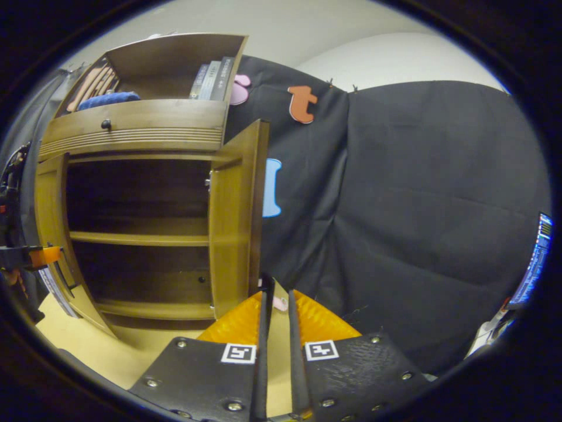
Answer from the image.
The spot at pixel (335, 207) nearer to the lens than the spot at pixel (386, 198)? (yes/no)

No.

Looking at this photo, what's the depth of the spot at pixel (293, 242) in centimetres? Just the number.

101.7

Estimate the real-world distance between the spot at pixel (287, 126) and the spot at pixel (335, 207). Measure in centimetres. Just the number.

57.1

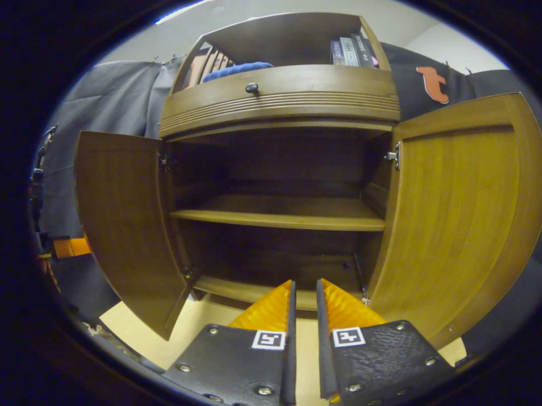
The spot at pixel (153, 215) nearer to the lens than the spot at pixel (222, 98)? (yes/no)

No.

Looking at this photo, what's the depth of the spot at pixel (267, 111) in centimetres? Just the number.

29.1

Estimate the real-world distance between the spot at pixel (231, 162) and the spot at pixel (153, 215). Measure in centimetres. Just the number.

37.0

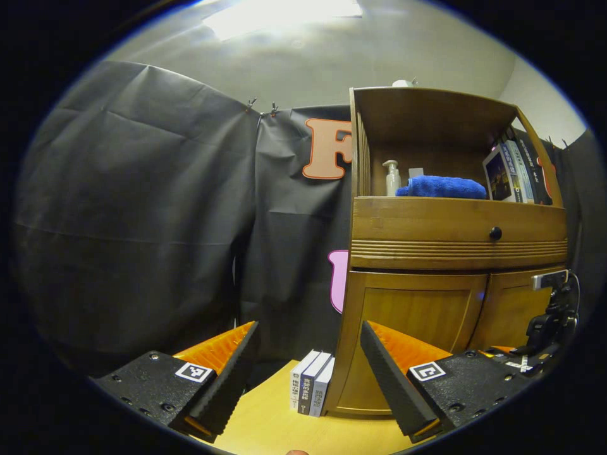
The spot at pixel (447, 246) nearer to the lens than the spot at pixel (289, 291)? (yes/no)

Yes.

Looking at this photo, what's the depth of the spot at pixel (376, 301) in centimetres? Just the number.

31.9

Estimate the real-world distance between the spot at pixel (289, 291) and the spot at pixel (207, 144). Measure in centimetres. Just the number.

64.7

